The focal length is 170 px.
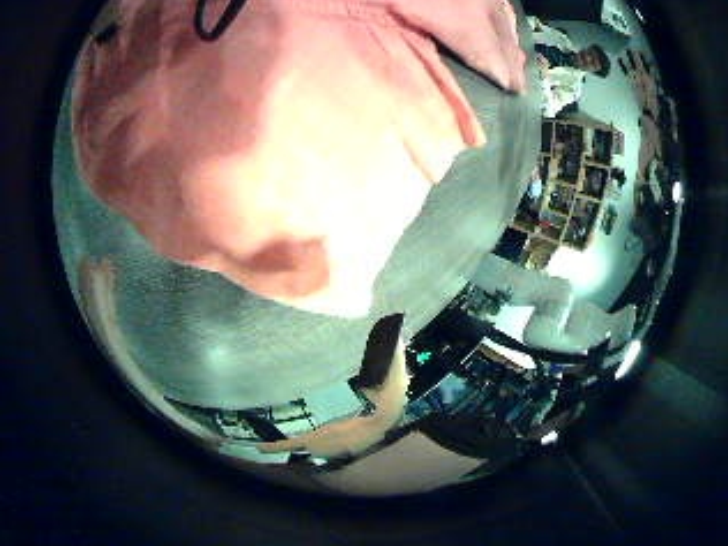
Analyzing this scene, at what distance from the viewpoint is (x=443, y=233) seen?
0.477 feet

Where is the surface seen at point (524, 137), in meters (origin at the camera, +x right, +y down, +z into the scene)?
(0.317, -0.207, 0.180)

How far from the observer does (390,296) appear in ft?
0.496

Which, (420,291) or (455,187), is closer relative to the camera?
(455,187)

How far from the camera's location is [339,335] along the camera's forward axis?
148mm

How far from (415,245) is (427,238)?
13 millimetres

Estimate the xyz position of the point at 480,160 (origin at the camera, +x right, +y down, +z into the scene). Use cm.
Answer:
(11.6, -9.5, 12.2)

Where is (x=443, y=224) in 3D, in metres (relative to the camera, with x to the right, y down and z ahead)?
(0.067, -0.036, 0.137)

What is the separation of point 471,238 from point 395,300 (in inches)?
4.76

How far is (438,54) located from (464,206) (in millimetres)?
132

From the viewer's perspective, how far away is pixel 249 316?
0.094 metres

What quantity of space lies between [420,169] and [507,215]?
319mm

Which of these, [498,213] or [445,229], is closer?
[445,229]

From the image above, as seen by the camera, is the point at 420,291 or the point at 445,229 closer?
the point at 445,229

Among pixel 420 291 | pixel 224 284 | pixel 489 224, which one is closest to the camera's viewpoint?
pixel 224 284

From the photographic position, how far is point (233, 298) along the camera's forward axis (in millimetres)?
82

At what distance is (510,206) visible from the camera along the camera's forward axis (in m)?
0.262

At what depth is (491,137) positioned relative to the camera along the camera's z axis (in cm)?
11.6

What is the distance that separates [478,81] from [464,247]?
17.8 centimetres

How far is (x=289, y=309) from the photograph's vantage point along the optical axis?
10.4cm

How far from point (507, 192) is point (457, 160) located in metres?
0.206

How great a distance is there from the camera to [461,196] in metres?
0.133

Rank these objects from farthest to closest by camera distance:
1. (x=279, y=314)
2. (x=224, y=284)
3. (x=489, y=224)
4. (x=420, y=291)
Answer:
(x=489, y=224) > (x=420, y=291) > (x=279, y=314) > (x=224, y=284)
